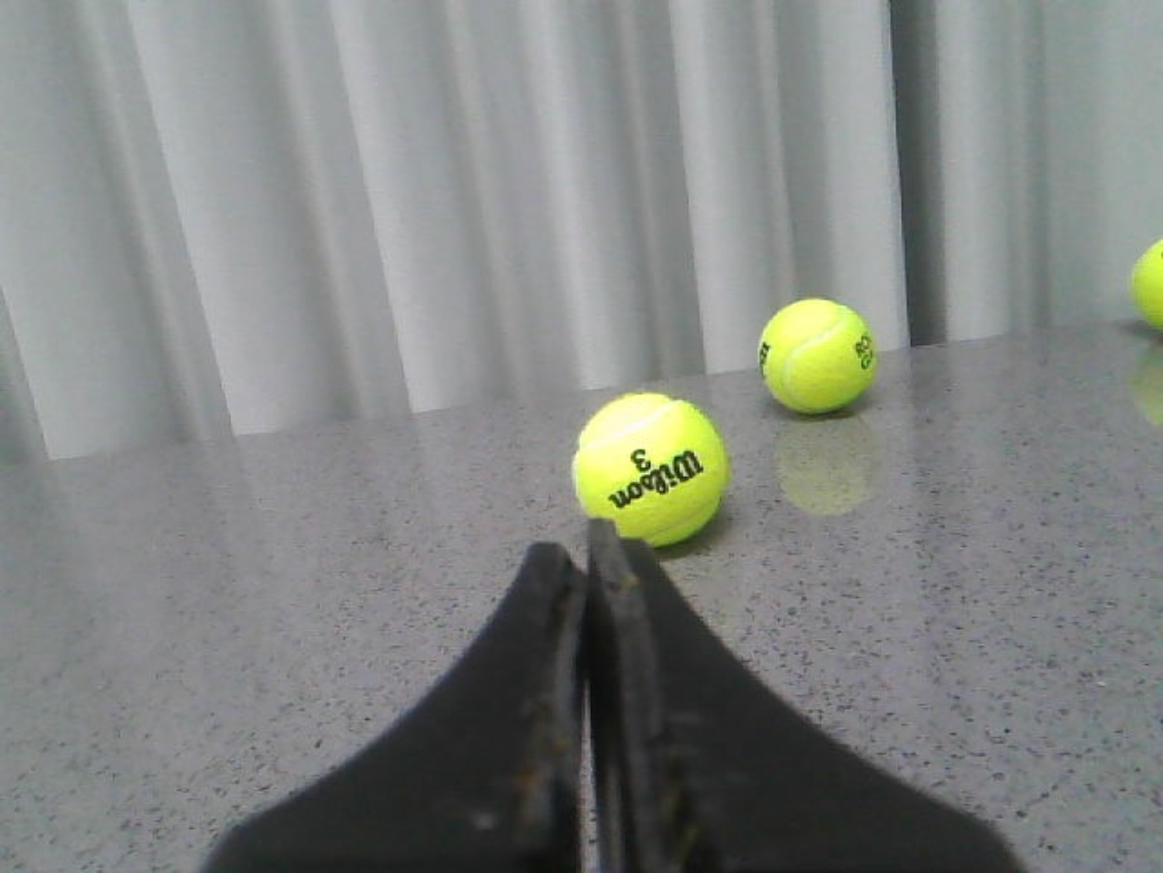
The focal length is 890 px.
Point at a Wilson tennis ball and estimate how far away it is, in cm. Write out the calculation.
Pixel: (651, 468)
Edges: (578, 446), (724, 489)
Apparent span = √((724 - 578)² + (489 - 446)²) = 152 px
True span ≈ 6.5 cm
Depth = focal length · true span / apparent span = 890 · 6.5 / 152 = 38.1 cm
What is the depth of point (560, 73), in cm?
60.6
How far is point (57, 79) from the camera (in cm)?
64.2
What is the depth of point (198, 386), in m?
0.696
